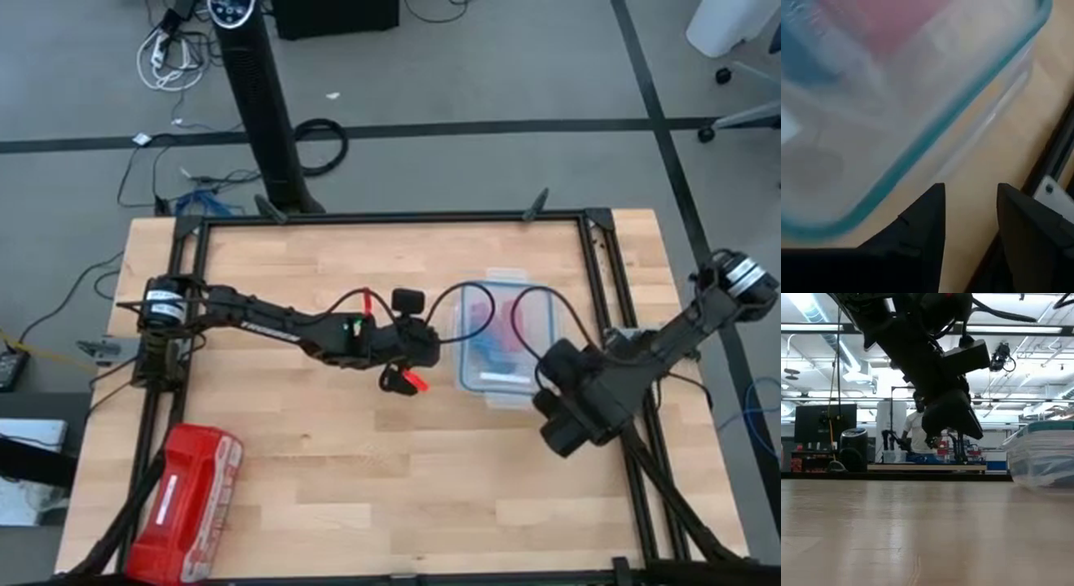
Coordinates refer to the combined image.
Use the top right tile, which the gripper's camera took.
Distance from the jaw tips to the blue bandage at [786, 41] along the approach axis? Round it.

About 10 centimetres.

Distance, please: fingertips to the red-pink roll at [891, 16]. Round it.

About 18 centimetres from the red-pink roll at [891, 16].

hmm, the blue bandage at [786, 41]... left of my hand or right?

It's left for the blue bandage at [786, 41].

